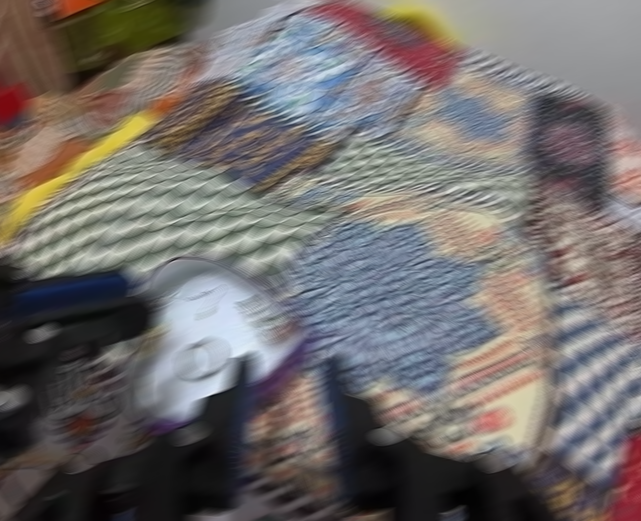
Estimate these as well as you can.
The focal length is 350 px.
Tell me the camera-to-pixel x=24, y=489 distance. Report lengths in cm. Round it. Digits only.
12

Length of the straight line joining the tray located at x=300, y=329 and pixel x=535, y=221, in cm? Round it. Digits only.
24

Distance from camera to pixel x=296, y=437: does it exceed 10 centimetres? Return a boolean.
True

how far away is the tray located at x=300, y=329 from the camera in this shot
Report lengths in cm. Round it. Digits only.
17

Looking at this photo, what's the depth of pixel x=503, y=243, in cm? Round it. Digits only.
23

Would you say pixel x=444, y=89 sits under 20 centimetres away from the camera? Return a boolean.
False

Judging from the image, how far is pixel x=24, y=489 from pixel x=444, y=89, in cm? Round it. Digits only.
64

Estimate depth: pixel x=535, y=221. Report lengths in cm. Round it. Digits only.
27

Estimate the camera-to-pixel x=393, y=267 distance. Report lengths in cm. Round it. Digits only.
23

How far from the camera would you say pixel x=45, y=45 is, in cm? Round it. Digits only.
103

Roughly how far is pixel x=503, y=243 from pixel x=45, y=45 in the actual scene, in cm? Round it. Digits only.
186

